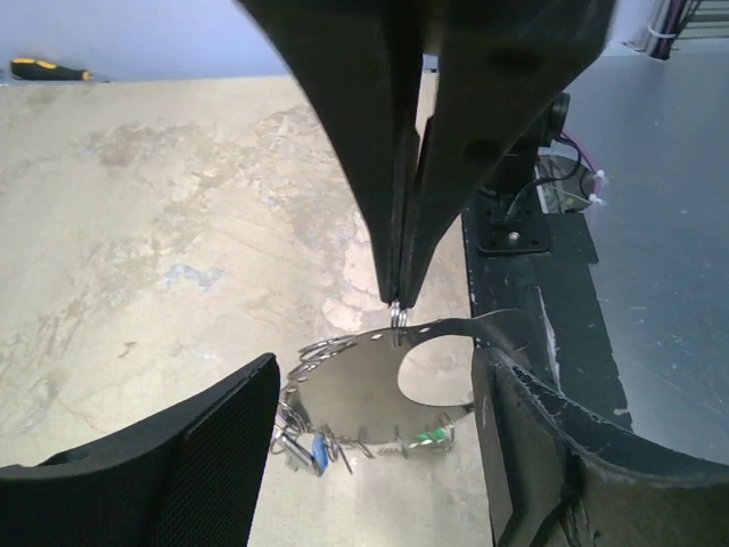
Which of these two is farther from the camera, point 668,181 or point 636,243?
point 668,181

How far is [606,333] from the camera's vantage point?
1.323ft

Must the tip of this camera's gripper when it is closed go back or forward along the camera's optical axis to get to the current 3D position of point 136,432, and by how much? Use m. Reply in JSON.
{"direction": "back", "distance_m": 0.057}

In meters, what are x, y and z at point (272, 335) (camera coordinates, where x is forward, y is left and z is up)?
(0.442, 0.080, -0.055)

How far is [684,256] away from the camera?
0.443m

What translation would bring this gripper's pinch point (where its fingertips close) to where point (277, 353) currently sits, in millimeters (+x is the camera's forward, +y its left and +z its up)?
(282, 80, -44)

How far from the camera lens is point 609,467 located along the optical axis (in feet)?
0.201

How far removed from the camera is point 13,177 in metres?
0.609

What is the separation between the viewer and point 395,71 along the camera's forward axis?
8.2cm

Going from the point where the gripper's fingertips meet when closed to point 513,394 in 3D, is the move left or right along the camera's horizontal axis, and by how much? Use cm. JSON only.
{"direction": "right", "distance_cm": 2.8}

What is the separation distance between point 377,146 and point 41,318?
0.485 m

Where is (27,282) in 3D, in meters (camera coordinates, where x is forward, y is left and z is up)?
(0.506, 0.327, -0.008)

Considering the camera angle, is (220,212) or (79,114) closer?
(220,212)

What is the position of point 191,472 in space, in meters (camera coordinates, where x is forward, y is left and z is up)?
(0.085, 0.029, -0.034)

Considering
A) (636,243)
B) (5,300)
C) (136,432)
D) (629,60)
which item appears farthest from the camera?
(629,60)

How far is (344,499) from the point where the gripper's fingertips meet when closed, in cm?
24.7

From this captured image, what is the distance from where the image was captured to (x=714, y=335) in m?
0.391

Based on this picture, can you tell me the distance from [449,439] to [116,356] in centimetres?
29.4

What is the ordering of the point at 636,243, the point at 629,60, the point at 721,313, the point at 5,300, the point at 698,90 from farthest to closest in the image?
1. the point at 629,60
2. the point at 698,90
3. the point at 5,300
4. the point at 636,243
5. the point at 721,313

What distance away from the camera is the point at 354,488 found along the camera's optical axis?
356mm

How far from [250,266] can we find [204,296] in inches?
2.02

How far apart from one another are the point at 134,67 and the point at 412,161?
79.4 centimetres

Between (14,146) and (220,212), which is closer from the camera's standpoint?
(220,212)

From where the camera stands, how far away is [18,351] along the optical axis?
1.499 feet

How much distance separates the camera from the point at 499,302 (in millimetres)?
436

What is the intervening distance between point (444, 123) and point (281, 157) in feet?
1.704

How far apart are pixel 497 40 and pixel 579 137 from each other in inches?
22.09
